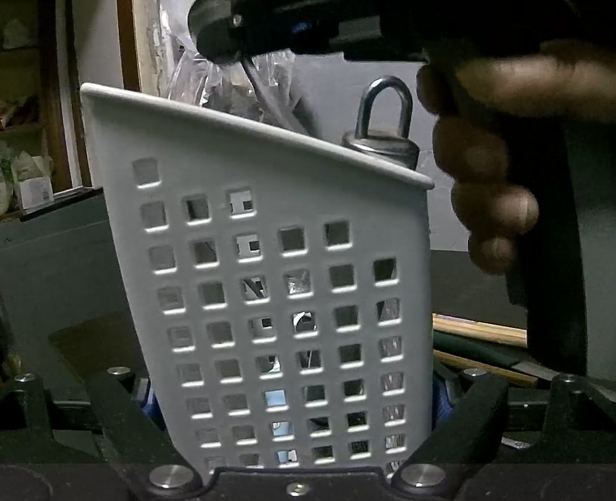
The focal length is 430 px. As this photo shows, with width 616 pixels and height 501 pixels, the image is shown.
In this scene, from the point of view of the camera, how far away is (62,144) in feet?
5.334

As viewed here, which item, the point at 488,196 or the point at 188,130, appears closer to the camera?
the point at 188,130

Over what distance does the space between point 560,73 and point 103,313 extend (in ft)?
3.867

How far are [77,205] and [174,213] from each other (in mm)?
1091

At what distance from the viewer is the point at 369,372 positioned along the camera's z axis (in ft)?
0.313

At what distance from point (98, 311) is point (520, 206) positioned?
114.7cm

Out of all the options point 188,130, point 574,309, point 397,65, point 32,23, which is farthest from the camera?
point 32,23

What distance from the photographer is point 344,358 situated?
0.096m

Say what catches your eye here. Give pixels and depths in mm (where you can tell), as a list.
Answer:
- white perforated utensil holder (271, 289): 90 mm
- dark counter (466, 272)

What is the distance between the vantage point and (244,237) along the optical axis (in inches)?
3.42

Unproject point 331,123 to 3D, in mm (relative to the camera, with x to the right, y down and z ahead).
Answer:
(38, -204, 670)

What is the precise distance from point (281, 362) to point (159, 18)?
0.851 m

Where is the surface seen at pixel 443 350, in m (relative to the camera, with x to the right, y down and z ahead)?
(0.102, 0.075, 0.303)

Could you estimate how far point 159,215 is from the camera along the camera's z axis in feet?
0.291

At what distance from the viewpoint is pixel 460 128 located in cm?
13.3

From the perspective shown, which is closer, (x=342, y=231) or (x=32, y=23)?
(x=342, y=231)

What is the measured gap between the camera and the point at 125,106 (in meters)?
0.083

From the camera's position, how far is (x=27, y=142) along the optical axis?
1557mm
